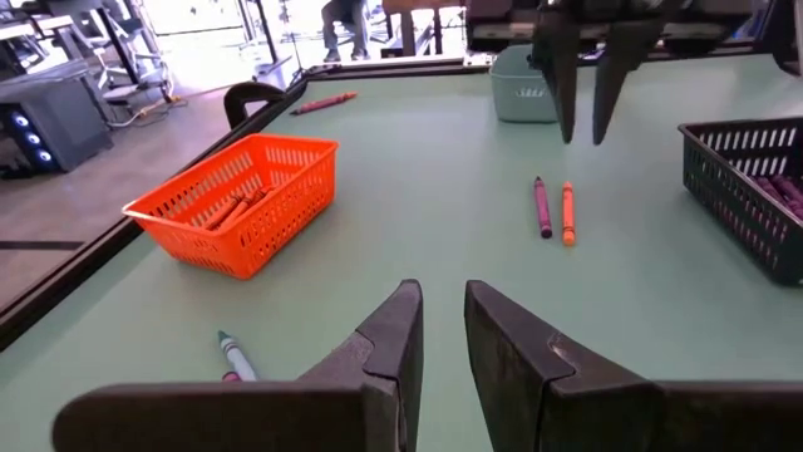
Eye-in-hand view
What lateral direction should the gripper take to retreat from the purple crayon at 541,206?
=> left
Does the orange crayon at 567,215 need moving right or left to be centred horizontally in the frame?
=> left
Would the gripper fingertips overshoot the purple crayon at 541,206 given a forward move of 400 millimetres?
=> Yes
